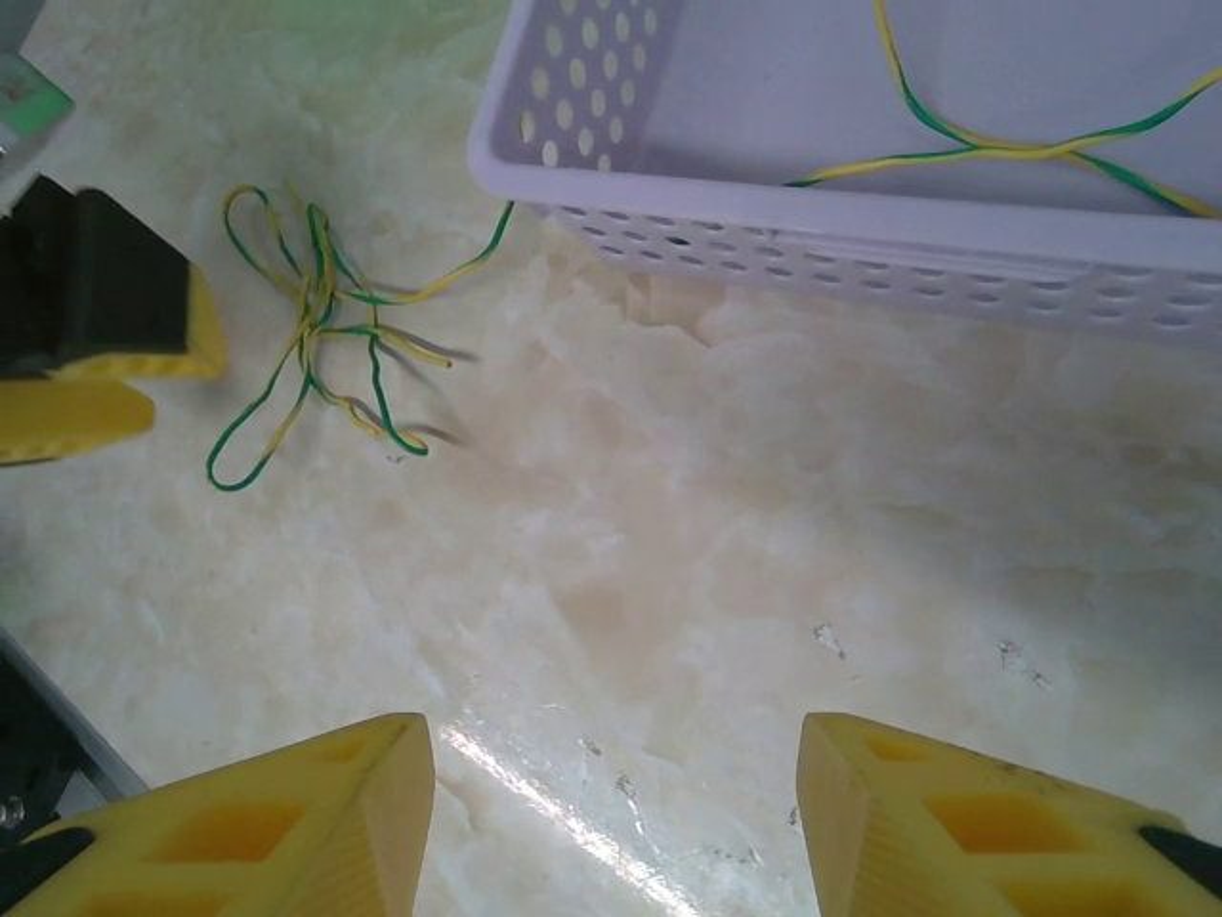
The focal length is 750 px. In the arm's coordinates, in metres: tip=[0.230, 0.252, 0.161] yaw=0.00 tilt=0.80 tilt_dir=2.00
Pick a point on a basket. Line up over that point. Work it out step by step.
Basket: pixel (655, 123)
Going straight down, the gripper lands at: (807, 697)
Error right in the image: about -0.039 m
Error up in the image: about 0.211 m
Image right, in the arm's axes = (cos(yaw), sin(yaw)) = (cos(0.00), sin(0.00)) = (1.000, 0.000)
Image up, in the arm's axes = (-sin(yaw), cos(yaw)) = (0.000, 1.000)
Move = error right * image right + error up * image up = -0.039 * (1.000, 0.000) + 0.211 * (0.000, 1.000) = (-0.039, 0.211) m
Goal = tip + move = (0.230, 0.252) + (-0.039, 0.211) = (0.191, 0.463) m
Distance to move = sqrt((-0.039)^2 + 0.211^2) = 0.215 m
Already lined up (within 0.02 m)? 0.215 >= 0.02, so no
